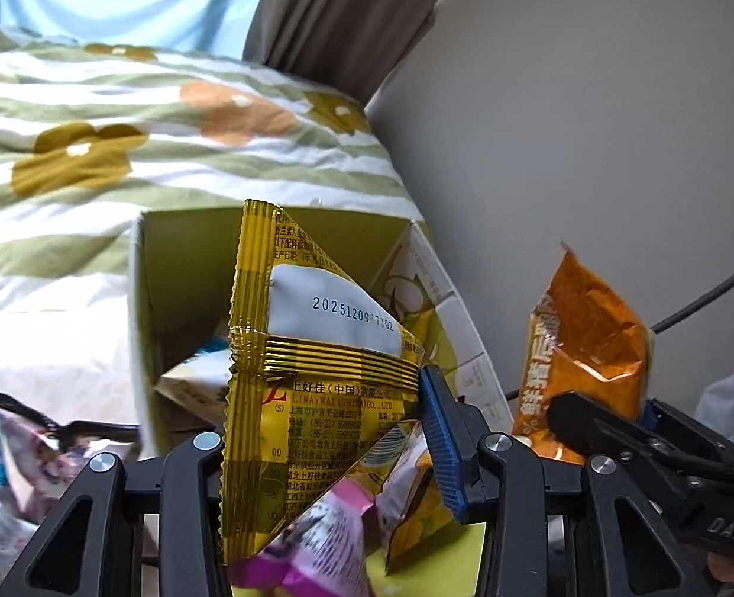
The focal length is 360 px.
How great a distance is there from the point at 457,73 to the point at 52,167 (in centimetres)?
110.5

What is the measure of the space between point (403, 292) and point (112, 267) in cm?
43.7

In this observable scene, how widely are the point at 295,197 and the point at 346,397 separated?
2.353 feet

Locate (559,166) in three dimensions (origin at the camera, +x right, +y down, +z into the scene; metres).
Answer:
(0.457, -0.305, 0.736)

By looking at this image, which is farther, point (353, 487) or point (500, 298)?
point (500, 298)

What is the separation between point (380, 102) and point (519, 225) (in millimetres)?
793

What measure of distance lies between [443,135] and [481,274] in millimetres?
450

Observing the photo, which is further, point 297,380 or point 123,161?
point 123,161

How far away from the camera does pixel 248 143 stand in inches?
29.58

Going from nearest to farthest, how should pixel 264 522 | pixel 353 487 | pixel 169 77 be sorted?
pixel 264 522 → pixel 353 487 → pixel 169 77

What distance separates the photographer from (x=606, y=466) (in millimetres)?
66

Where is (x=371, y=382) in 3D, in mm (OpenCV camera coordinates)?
(1, 21, 92)

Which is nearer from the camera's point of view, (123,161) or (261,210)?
(261,210)

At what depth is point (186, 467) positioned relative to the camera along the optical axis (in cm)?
6.6

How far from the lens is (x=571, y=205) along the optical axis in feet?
2.369

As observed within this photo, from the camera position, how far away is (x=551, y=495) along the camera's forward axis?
0.065m

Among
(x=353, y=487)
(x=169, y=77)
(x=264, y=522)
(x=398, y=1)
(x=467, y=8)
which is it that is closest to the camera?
(x=264, y=522)

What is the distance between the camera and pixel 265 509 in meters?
0.070

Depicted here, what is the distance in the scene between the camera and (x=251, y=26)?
96.6 centimetres

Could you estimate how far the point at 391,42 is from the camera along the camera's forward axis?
110.4cm

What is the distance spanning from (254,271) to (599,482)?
92 mm

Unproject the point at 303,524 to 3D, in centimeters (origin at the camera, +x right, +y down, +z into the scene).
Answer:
(-3.6, 13.2, 18.1)

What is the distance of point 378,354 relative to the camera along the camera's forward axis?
0.096 metres
